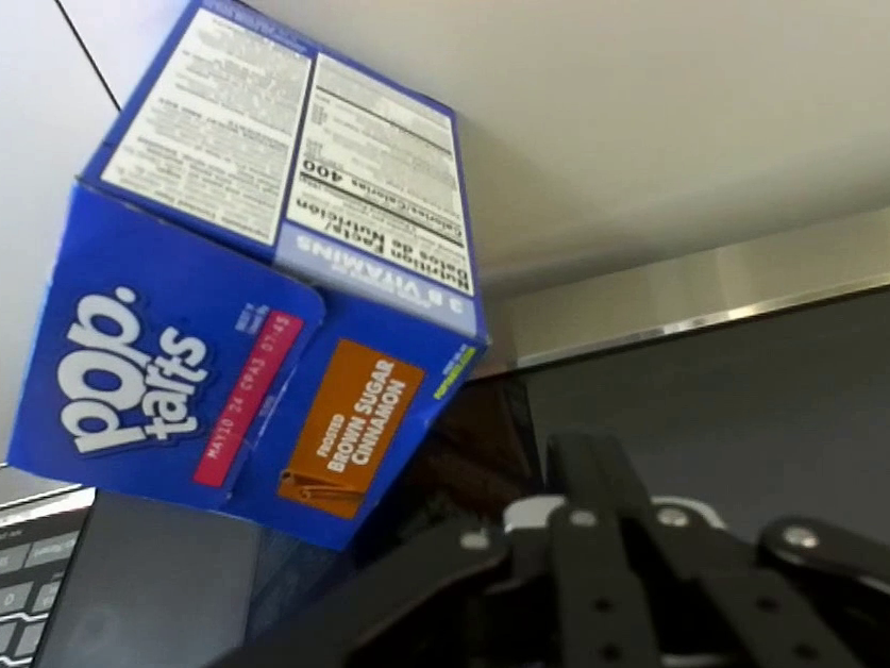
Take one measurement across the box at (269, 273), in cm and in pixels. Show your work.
Actual span ≈ 9.4 cm
Opposite edges: (67, 220), (485, 330)
Span in the image = √((485 - 67)² + (330 - 220)²) = 432 px
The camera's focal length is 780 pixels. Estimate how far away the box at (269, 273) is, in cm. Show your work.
Distance from the camera = focal length · actual span / span in the image = 780 · 9.4 / 432 = 17.0 cm
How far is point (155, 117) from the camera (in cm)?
18.5
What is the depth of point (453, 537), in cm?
12.0
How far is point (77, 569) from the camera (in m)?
0.264
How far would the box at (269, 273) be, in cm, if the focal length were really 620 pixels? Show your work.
Distance from the camera = focal length · actual span / span in the image = 620 · 9.4 / 432 = 13.5 cm
